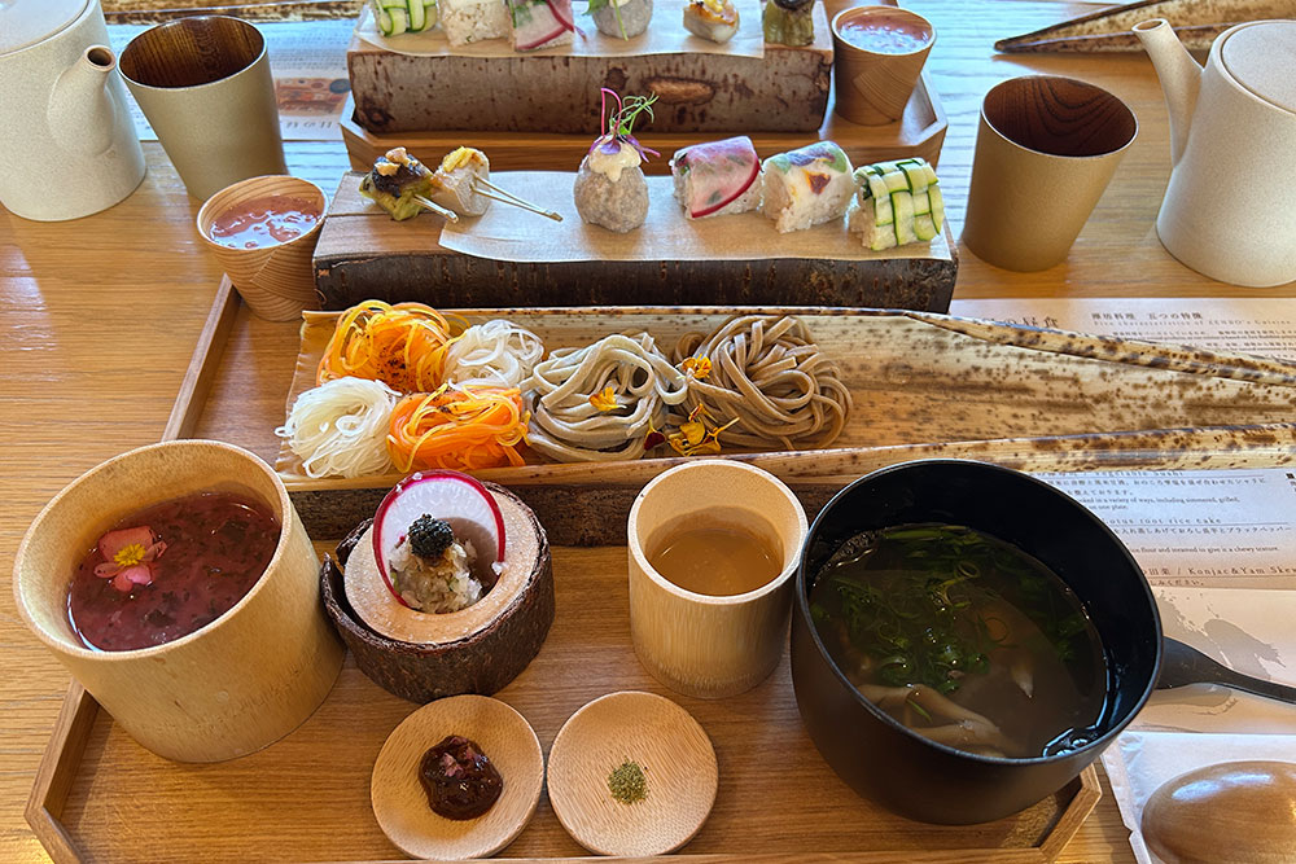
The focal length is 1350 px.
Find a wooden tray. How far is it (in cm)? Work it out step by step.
Pixel: (635, 281)
Opposite edges: (314, 255), (951, 281)
Apparent span = √((951 − 314)² + (281 − 255)²) = 638 px
Real span ≈ 30.1 cm
Depth = focal length × real span / apparent span = 1350 × 30.1 / 638 = 63.7 cm
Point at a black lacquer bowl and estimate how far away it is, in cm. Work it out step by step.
Pixel: (1018, 525)
Opposite edges: (875, 799), (1056, 491)
Apparent span = √((1056 − 875)² + (799 − 491)²) = 357 px
Real span ≈ 12.1 cm
Depth = focal length × real span / apparent span = 1350 × 12.1 / 357 = 45.8 cm
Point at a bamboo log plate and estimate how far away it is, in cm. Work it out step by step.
Pixel: (659, 764)
Opposite edges: (548, 768), (718, 781)
Apparent span = √((718 − 548)² + (781 − 768)²) = 170 px
Real span ≈ 6.1 cm
Depth = focal length × real span / apparent span = 1350 × 6.1 / 170 = 48.4 cm
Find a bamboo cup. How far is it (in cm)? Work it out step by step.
Pixel: (210, 661)
Opposite edges: (75, 482), (290, 731)
Apparent span = √((290 − 75)² + (731 − 482)²) = 329 px
Real span ≈ 11.5 cm
Depth = focal length × real span / apparent span = 1350 × 11.5 / 329 = 47.2 cm
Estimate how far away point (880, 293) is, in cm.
64.3
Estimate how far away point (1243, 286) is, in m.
0.699
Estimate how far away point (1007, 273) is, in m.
0.702
